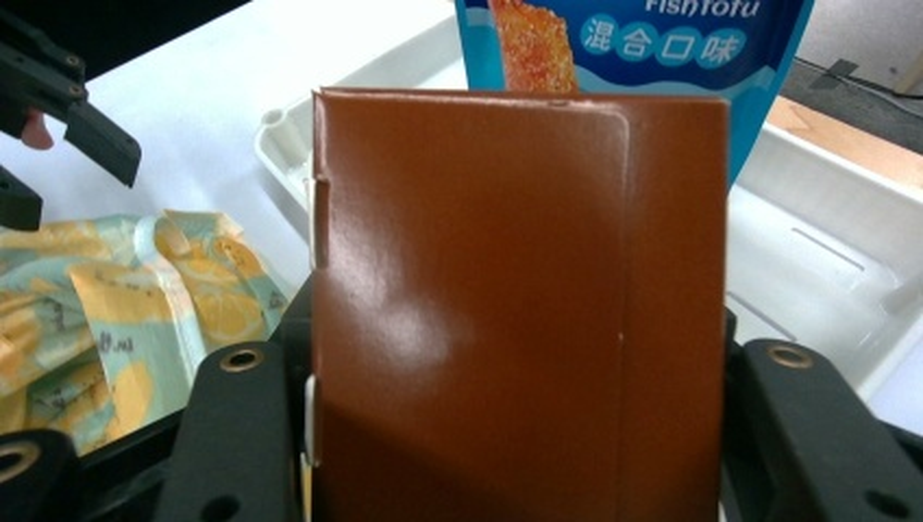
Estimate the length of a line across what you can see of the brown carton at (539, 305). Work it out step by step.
Real span ≈ 5.8 cm
Opposite edges: (314, 304), (724, 307)
Span in the image = √((724 − 314)² + (307 − 304)²) = 410 px
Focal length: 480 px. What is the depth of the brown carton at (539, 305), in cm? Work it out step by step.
Depth = focal length × real span ÷ span in the image = 480 × 5.8 ÷ 410 = 6.8 cm
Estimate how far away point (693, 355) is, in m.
0.066
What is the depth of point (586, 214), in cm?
6.5
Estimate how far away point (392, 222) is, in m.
0.067
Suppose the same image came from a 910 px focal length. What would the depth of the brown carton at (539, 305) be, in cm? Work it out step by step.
Depth = focal length × real span ÷ span in the image = 910 × 5.8 ÷ 410 = 12.9 cm
